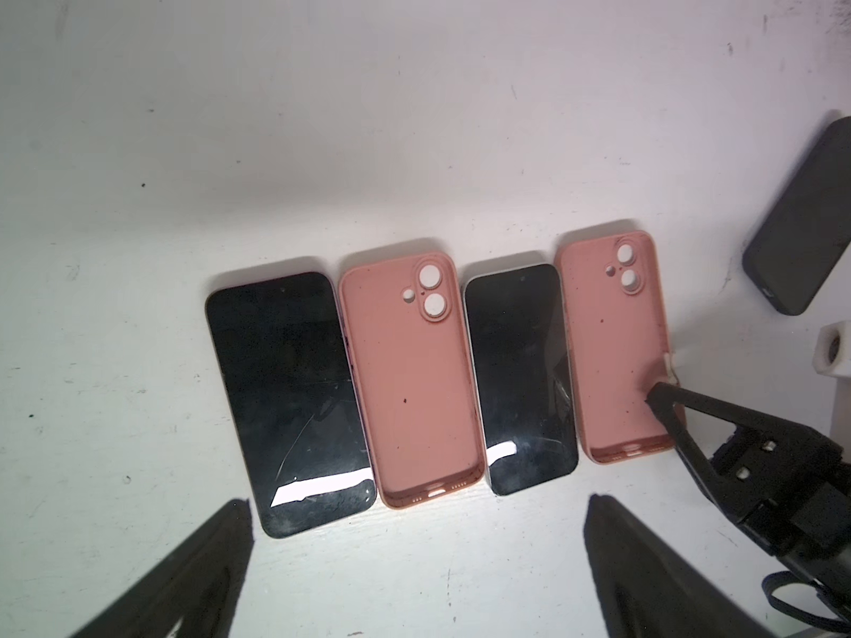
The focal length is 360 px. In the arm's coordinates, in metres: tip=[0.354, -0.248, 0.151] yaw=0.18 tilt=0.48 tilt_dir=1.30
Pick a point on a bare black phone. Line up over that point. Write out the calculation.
Bare black phone: pixel (289, 398)
Going straight down, the gripper lands at: (375, 388)
Error right in the image ≈ -0.052 m
Error up in the image ≈ -0.003 m
Image right, in the arm's axes = (cos(yaw), sin(yaw)) = (cos(0.18), sin(0.18)) = (0.984, 0.179)
Image up, in the arm's axes = (-sin(yaw), cos(yaw)) = (-0.179, 0.984)
Move = error right × image right + error up × image up = -0.052 × (0.984, 0.179) + (-0.003) × (-0.179, 0.984) = (-0.051, -0.012) m
New position = tip + move = (0.354, -0.248) + (-0.051, -0.012) = (0.303, -0.260) m
Length of the move = √((-0.051)² + (-0.012)²) = 0.052 m
Lined up before moving (within 0.02 m)? 0.052 ≥ 0.02, so no
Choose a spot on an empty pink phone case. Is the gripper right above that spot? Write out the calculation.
Empty pink phone case: pixel (407, 387)
Going straight down, the gripper lands at: (375, 388)
Error right in the image ≈ 0.021 m
Error up in the image ≈ -0.001 m
Image right, in the arm's axes = (cos(yaw), sin(yaw)) = (cos(0.18), sin(0.18)) = (0.984, 0.179)
Image up, in the arm's axes = (-sin(yaw), cos(yaw)) = (-0.179, 0.984)
Move = error right × image right + error up × image up = 0.021 × (0.984, 0.179) + (-0.001) × (-0.179, 0.984) = (0.021, 0.003) m
New position = tip + move = (0.354, -0.248) + (0.021, 0.003) = (0.375, -0.245) m
Length of the move = √(0.021² + 0.003²) = 0.021 m
Lined up (within 0.02 m)? 0.021 ≥ 0.02, so no
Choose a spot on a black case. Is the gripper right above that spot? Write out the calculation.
Black case: pixel (814, 216)
Going straight down, the gripper lands at: (375, 388)
Error right in the image ≈ 0.364 m
Error up in the image ≈ 0.116 m
Image right, in the arm's axes = (cos(yaw), sin(yaw)) = (cos(0.18), sin(0.18)) = (0.984, 0.179)
Image up, in the arm's axes = (-sin(yaw), cos(yaw)) = (-0.179, 0.984)
Move = error right × image right + error up × image up = 0.364 × (0.984, 0.179) + 0.116 × (-0.179, 0.984) = (0.337, 0.179) m
New position = tip + move = (0.354, -0.248) + (0.337, 0.179) = (0.691, -0.069) m
Length of the move = √(0.337² + 0.179²) = 0.382 m
Lined up (within 0.02 m)? 0.382 ≥ 0.02, so no
